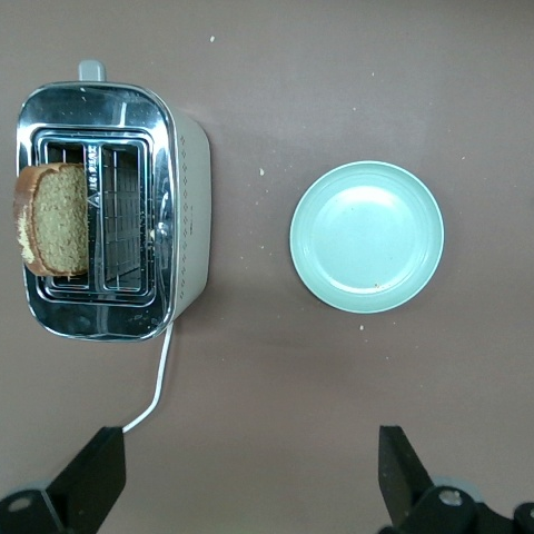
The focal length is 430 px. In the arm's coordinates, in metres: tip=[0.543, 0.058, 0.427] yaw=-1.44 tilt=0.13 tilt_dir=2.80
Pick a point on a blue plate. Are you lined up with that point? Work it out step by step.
Blue plate: pixel (367, 234)
Going straight down, the gripper lands at: (290, 256)
Error right in the picture ≈ 0.102 m
Error up in the picture ≈ 0.026 m
Picture right, in the arm's axes = (cos(yaw), sin(yaw)) = (cos(-1.44), sin(-1.44)) = (0.130, -0.991)
Picture up, in the arm's axes = (-sin(yaw), cos(yaw)) = (0.991, 0.130)
Move = error right × picture right + error up × picture up = 0.102 × (0.130, -0.991) + 0.026 × (0.991, 0.130) = (0.039, -0.098) m
Target = tip + move = (0.543, 0.058) + (0.039, -0.098) = (0.582, -0.040) m
Distance to move = √(0.039² + (-0.098)²) = 0.105 m
Lined up (within 0.02 m)? 0.105 ≥ 0.02, so no
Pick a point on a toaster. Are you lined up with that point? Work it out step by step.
Toaster: pixel (141, 152)
Going straight down, the gripper lands at: (290, 256)
Error right in the picture ≈ -0.129 m
Error up in the picture ≈ 0.124 m
Picture right, in the arm's axes = (cos(yaw), sin(yaw)) = (cos(-1.44), sin(-1.44)) = (0.130, -0.991)
Picture up, in the arm's axes = (-sin(yaw), cos(yaw)) = (0.991, 0.130)
Move = error right × picture right + error up × picture up = -0.129 × (0.130, -0.991) + 0.124 × (0.991, 0.130) = (0.106, 0.144) m
Target = tip + move = (0.543, 0.058) + (0.106, 0.144) = (0.649, 0.202) m
Distance to move = √(0.106² + 0.144²) = 0.179 m
Lined up (within 0.02 m)? 0.179 ≥ 0.02, so no
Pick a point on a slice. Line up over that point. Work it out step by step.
Slice: pixel (50, 191)
Going straight down, the gripper lands at: (290, 256)
Error right in the picture ≈ -0.205 m
Error up in the picture ≈ 0.091 m
Picture right, in the arm's axes = (cos(yaw), sin(yaw)) = (cos(-1.44), sin(-1.44)) = (0.130, -0.991)
Picture up, in the arm's axes = (-sin(yaw), cos(yaw)) = (0.991, 0.130)
Move = error right × picture right + error up × picture up = -0.205 × (0.130, -0.991) + 0.091 × (0.991, 0.130) = (0.064, 0.215) m
Target = tip + move = (0.543, 0.058) + (0.064, 0.215) = (0.607, 0.273) m
Distance to move = √(0.064² + 0.215²) = 0.224 m
Lined up already (within 0.02 m)? 0.224 ≥ 0.02, so no
